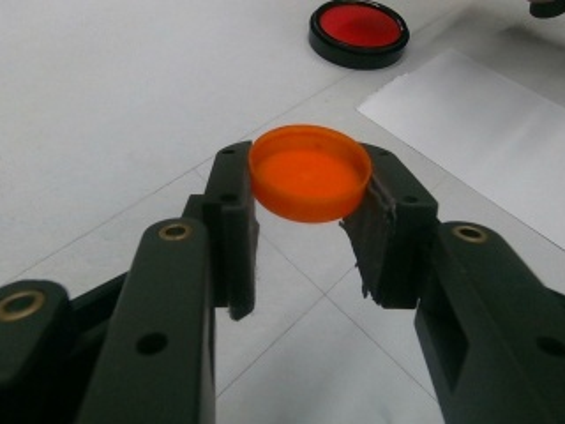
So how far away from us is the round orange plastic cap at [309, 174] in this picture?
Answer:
10.8 cm
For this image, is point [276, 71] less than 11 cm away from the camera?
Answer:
No
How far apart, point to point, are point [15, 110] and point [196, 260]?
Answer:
20.5 cm
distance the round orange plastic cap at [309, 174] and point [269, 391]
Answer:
8.4 cm
